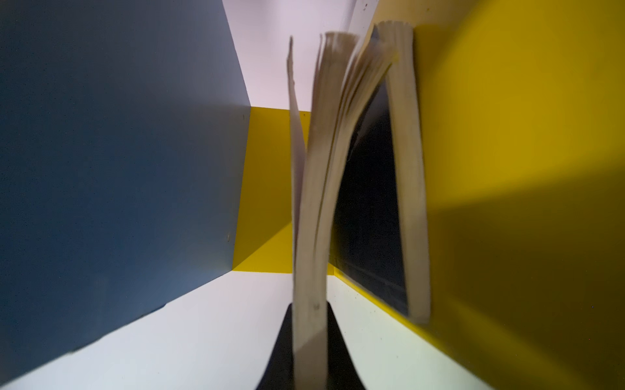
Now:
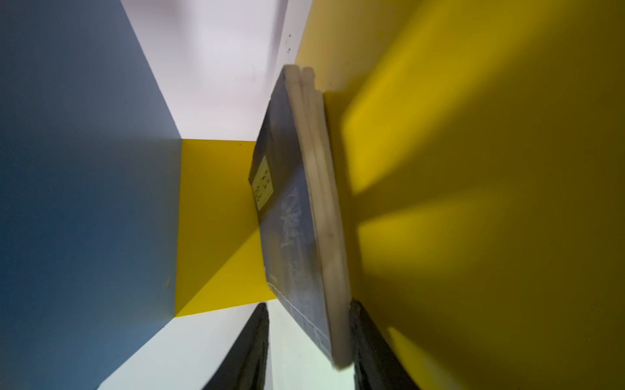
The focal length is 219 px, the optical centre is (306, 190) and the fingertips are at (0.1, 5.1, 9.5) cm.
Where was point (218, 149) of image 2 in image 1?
[282, 119]
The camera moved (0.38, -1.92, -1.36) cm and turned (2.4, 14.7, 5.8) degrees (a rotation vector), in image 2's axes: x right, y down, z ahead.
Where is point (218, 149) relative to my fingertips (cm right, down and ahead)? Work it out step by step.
In image 1: (282, 119)
Lens distortion: small, but non-square pixels can throw off triangulation
Estimated depth ≈ 29.9 cm
Right of the camera ≈ -12.0 cm
Down from the camera ≈ -5.2 cm
Offset = (right, down, depth) - fingertips = (-12.0, -5.2, 29.9) - (0.1, 5.1, 9.5) = (-12.1, -10.3, 20.4) cm
Between the fingers? no
